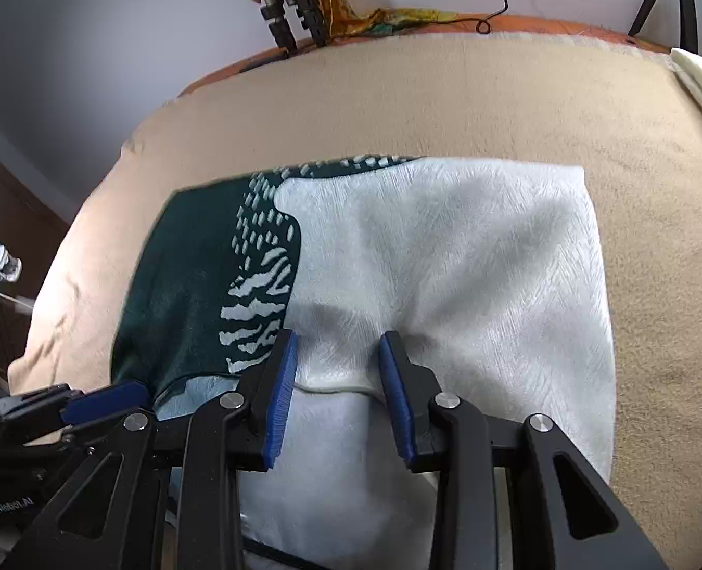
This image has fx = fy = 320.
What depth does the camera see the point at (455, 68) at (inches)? ~8.0 in
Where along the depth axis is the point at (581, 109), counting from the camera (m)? ~0.150 m
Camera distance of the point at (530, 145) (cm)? ~15.1 cm
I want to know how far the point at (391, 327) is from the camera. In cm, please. ~12.2 cm
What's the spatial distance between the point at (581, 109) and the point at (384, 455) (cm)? ~23.5 cm
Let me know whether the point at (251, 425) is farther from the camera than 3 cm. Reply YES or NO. YES
